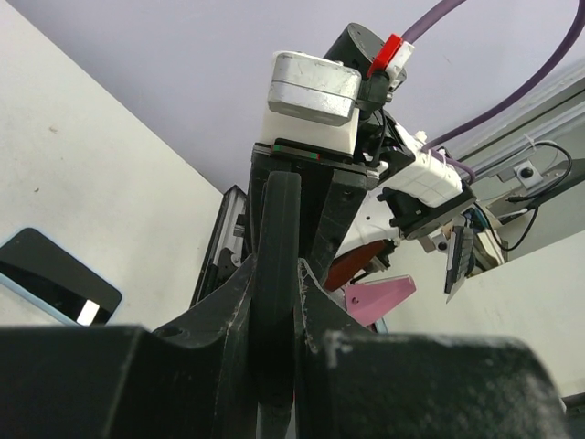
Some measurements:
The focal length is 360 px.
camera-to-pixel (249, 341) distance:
0.092m.
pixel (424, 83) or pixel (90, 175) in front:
Pixel (90, 175).
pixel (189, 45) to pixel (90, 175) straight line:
0.313m.
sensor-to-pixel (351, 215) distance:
0.218m.
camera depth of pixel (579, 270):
2.009m.
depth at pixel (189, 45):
0.677m.
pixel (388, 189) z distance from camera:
0.558m.
